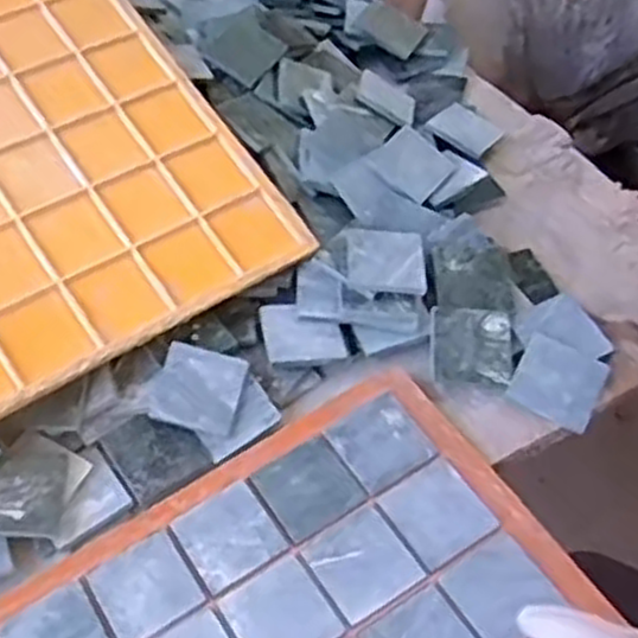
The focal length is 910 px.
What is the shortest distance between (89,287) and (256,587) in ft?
0.658

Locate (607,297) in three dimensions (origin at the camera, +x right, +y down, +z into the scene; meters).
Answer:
(0.190, -0.016, 0.620)

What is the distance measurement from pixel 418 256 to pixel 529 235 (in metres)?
0.111

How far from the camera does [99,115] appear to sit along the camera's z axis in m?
0.596

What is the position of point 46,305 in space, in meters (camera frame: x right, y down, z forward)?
(-0.163, -0.008, 0.529)

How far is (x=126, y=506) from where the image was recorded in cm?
51.7

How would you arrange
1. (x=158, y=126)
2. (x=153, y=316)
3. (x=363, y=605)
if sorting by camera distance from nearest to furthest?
(x=363, y=605)
(x=153, y=316)
(x=158, y=126)

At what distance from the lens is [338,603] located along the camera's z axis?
0.481m

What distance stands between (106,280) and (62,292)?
0.091 feet

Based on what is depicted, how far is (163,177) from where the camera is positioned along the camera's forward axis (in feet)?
1.937

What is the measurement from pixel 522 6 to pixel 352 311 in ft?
2.343

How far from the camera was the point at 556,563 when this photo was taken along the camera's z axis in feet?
1.638

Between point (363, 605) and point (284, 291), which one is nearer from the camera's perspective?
point (363, 605)

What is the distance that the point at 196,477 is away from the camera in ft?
1.720

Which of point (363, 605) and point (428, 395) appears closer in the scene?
point (363, 605)

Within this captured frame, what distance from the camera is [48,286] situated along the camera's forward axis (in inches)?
21.01

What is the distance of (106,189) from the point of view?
0.573m

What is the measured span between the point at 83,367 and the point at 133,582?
0.402 ft

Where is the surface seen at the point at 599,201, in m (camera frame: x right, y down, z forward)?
(0.205, -0.088, 0.686)

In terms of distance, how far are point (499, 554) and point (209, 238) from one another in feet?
0.839

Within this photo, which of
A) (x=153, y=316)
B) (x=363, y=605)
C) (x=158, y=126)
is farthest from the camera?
(x=158, y=126)

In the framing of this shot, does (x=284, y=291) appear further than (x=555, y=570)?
Yes

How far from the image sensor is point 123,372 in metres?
0.554
